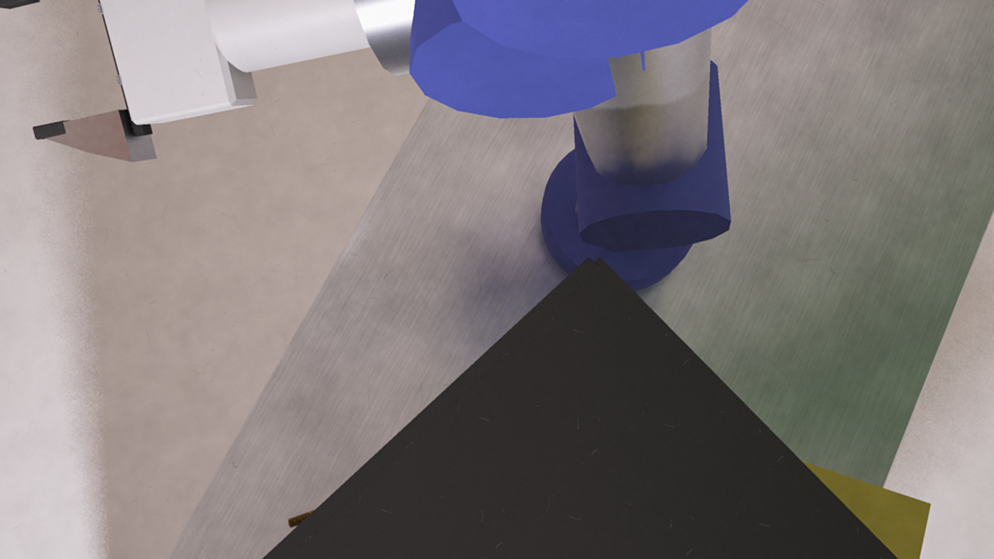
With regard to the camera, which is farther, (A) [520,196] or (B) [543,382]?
(A) [520,196]

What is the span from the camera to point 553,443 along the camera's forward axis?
0.319 meters

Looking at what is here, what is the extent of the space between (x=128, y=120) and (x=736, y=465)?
0.333 m

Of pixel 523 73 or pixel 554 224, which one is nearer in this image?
pixel 523 73

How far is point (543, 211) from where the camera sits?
27.01 inches

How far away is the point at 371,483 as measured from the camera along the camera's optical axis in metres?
0.315

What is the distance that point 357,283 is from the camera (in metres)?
0.705

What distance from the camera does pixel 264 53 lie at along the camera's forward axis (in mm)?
378

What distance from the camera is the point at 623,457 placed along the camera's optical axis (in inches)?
12.50

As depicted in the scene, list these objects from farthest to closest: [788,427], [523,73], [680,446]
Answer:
[788,427], [523,73], [680,446]

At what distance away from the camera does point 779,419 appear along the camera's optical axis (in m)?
0.681

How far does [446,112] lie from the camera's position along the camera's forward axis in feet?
2.425

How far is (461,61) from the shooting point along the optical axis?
34.1 cm

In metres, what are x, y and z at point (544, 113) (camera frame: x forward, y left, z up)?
(0.396, -0.023, 0.081)

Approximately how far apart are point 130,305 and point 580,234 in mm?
1014

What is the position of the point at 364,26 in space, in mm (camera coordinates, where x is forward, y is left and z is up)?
(348, 57, 109)

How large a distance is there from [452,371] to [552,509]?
1.249 ft

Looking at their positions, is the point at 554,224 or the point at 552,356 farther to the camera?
the point at 554,224

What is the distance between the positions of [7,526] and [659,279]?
112.5cm

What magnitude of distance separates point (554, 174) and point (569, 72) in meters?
0.338

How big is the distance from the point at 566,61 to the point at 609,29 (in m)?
0.060

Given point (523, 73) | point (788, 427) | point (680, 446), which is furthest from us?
point (788, 427)

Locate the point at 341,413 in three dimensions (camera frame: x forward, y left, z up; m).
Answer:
(0.682, 0.132, -0.113)
